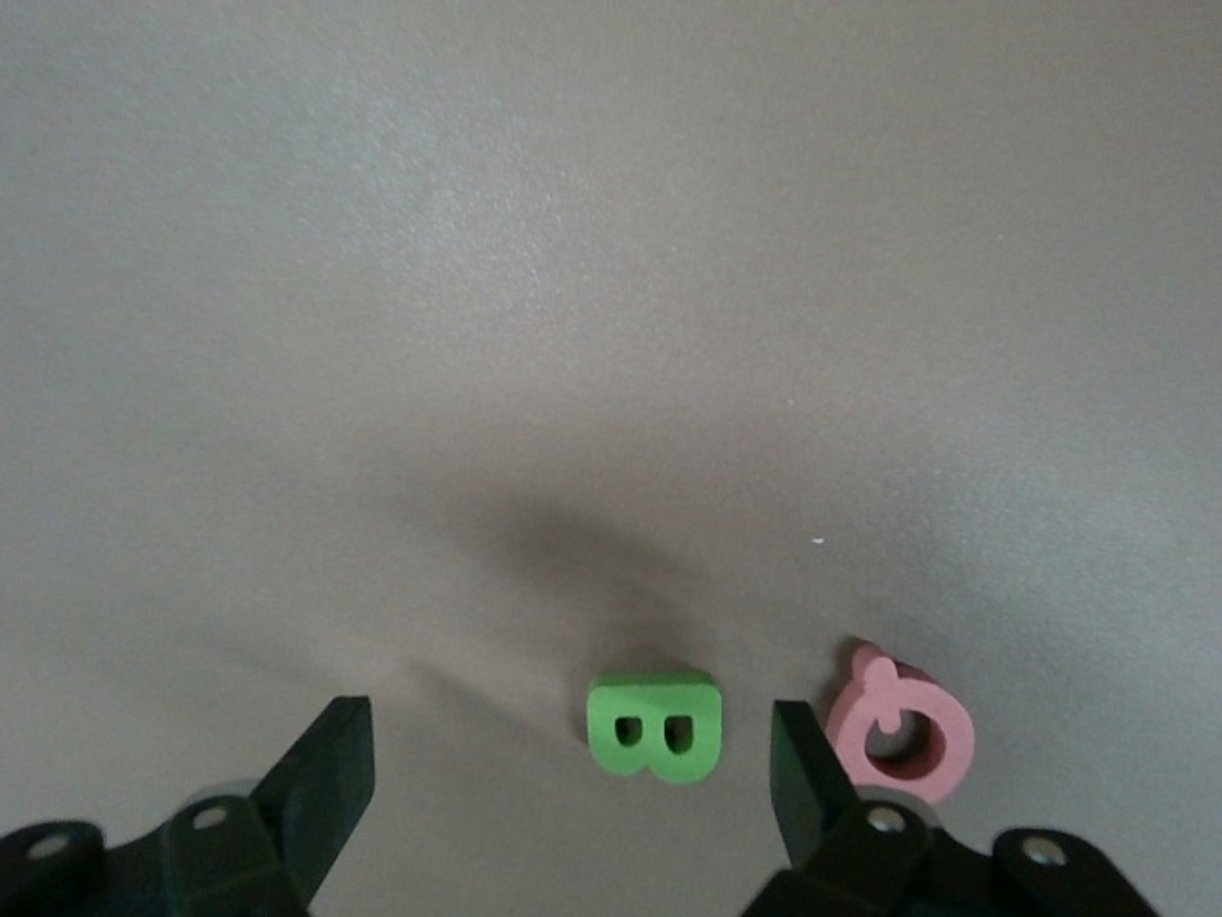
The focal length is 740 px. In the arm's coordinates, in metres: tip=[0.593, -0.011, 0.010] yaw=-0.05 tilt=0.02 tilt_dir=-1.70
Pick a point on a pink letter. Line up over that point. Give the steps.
Pink letter: at (902, 719)
Where the gripper would land: (574, 715)
Gap right in the picture ~ 0.078 m
Gap up in the picture ~ -0.002 m
Picture right, in the arm's axes = (cos(yaw), sin(yaw)) = (cos(-0.05), sin(-0.05)) = (0.999, -0.050)
Picture up, in the arm's axes = (-sin(yaw), cos(yaw)) = (0.050, 0.999)
Move = gap right * picture right + gap up * picture up = 0.078 * (0.999, -0.050) + (-0.002) * (0.050, 0.999) = (0.078, -0.006) m
Target = tip + move = (0.593, -0.011) + (0.078, -0.006) = (0.671, -0.017) m
Length of the move = sqrt(0.078**2 + (-0.006)**2) = 0.078 m
Lined up before moving (within 0.02 m)? 0.078 >= 0.02, so no
